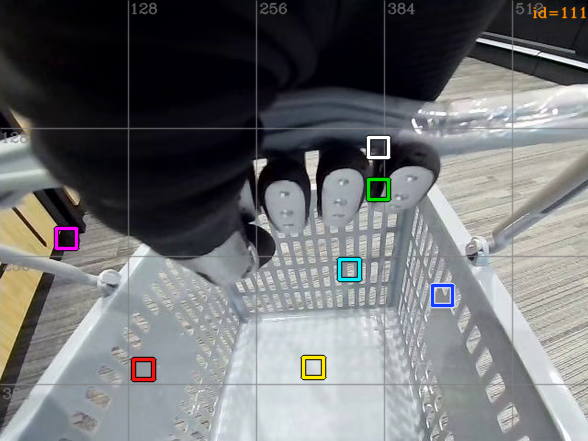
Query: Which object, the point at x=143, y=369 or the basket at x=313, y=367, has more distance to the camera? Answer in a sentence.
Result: Measured from the camera, the farther of the point at x=143, y=369 and the basket at x=313, y=367 is the basket at x=313, y=367.
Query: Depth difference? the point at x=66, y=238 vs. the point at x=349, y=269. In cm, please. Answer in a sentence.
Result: Relative to the camera, the point at x=66, y=238 is deeper than the point at x=349, y=269 by 54.0 centimeters.
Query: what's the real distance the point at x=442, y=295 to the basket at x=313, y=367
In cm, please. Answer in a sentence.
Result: Measured in 3D, the distance from the point at x=442, y=295 to the basket at x=313, y=367 is 19.2 centimeters.
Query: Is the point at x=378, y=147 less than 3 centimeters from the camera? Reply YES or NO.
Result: NO.
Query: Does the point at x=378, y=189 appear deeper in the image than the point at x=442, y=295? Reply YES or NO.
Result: NO.
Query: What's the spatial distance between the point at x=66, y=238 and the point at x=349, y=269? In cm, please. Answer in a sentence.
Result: The actual distance between the point at x=66, y=238 and the point at x=349, y=269 is close to 95.6 centimeters.
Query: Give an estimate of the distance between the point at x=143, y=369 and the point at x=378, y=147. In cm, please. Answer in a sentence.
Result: The vector from the point at x=143, y=369 to the point at x=378, y=147 has a length of 21.3 centimeters.
